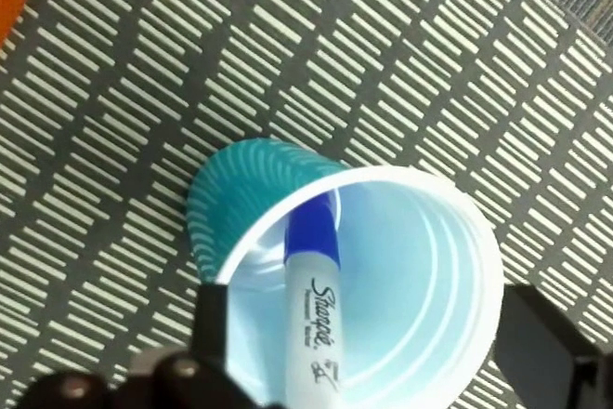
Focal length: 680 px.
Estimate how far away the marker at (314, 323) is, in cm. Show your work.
Real size ~ 1.8 cm
Edge pixels: (289, 323), (341, 323)
Size in the image = 341 - 289 = 52 px
Depth = focal length * real size / size in the image = 680 * 1.8 / 52 = 23.5 cm
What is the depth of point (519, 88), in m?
0.320
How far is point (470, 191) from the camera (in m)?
0.332
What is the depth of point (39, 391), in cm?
11.2
